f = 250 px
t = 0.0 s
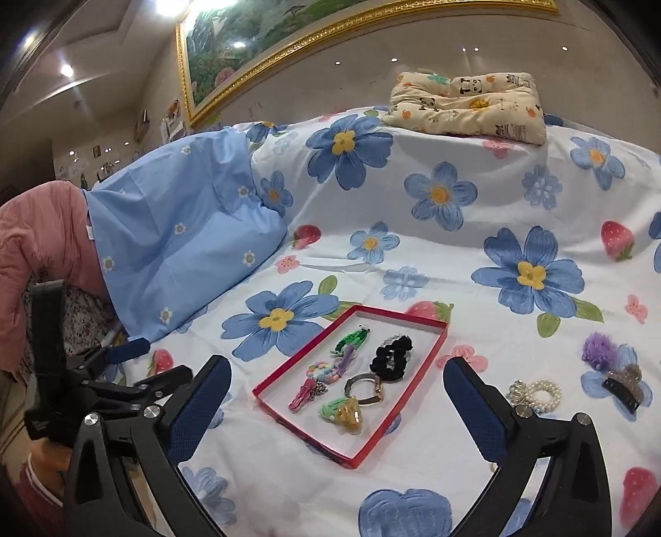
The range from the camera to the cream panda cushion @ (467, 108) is 18.8 inches.
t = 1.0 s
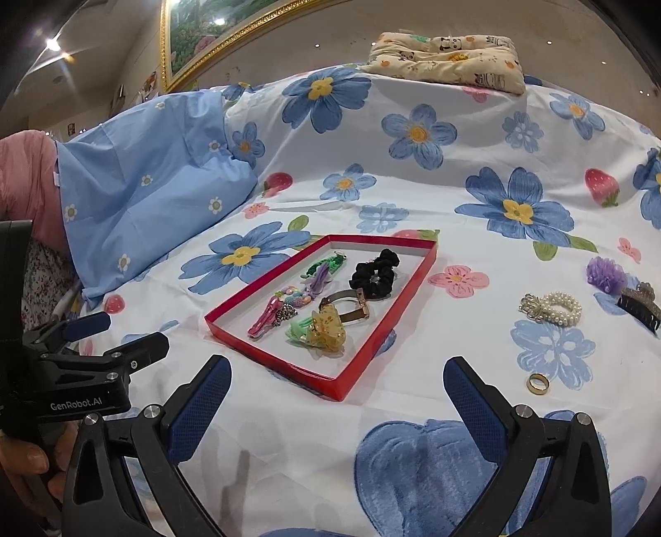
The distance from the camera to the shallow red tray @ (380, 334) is 9.1 inches.
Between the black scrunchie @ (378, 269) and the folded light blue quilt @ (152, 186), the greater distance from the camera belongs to the folded light blue quilt.
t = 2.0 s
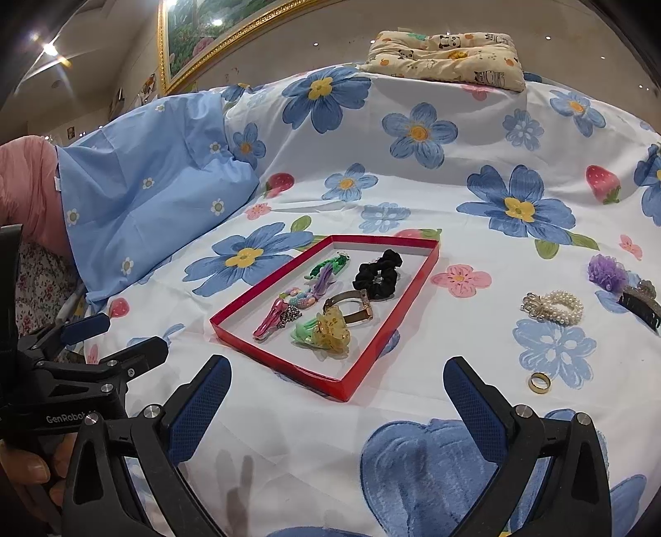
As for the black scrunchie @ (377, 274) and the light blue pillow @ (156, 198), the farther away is the light blue pillow.
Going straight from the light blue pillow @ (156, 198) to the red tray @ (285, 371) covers 27.5 inches.
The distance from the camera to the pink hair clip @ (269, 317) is 12.1 inches.
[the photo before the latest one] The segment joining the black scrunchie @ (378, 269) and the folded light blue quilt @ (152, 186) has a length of 30.4 inches.
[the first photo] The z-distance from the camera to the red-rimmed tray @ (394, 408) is 11.4 inches.
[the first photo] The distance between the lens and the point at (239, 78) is 35.4 inches.
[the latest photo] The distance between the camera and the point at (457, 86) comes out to 16.3 inches.
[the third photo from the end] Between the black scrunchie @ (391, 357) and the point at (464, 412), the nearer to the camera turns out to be the point at (464, 412).
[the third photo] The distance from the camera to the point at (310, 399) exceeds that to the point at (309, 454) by 1.7 inches.
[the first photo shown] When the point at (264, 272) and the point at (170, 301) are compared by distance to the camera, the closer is the point at (170, 301).
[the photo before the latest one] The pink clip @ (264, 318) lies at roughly 11.7 inches from the camera.
